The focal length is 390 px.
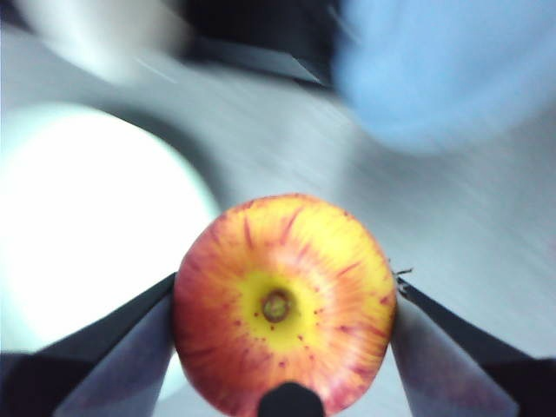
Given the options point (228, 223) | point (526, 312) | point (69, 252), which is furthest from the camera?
point (69, 252)

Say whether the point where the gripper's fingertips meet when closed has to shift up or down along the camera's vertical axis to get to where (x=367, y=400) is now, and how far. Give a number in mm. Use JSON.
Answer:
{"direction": "down", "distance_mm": 98}

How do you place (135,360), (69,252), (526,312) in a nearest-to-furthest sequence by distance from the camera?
(135,360) → (526,312) → (69,252)

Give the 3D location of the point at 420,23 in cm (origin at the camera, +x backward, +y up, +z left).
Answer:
(-18.5, 8.6, -6.3)

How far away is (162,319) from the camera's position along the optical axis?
0.366ft

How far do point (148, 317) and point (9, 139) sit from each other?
0.804ft

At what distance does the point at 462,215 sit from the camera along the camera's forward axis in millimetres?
243

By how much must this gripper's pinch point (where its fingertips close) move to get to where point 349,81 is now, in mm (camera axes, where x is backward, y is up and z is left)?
(-90, 98, -37)

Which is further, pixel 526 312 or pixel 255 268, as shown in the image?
pixel 526 312

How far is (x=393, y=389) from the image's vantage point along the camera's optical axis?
9.78 inches

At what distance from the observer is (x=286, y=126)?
0.265 m

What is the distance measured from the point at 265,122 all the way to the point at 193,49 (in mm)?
65

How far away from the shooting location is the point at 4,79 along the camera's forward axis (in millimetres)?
306

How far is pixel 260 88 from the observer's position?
10.58 inches

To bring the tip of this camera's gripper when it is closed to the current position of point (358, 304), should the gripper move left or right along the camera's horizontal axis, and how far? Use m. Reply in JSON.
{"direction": "right", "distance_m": 0.020}

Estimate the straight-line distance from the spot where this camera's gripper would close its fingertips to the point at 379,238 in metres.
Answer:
0.134

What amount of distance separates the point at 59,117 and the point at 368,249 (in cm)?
24.7

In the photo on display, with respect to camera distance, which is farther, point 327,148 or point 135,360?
point 327,148

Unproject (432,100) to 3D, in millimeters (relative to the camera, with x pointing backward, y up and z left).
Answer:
(-152, 41, -57)

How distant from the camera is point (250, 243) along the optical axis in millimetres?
112

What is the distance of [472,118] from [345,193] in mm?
128

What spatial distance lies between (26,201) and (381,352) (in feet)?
0.949

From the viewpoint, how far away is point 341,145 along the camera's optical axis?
0.848ft

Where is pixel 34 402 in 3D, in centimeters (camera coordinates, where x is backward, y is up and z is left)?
(-7.4, -3.7, 4.8)

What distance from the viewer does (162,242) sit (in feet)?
0.905

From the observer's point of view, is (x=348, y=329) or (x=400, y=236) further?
(x=400, y=236)

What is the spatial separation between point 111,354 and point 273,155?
19.4 centimetres
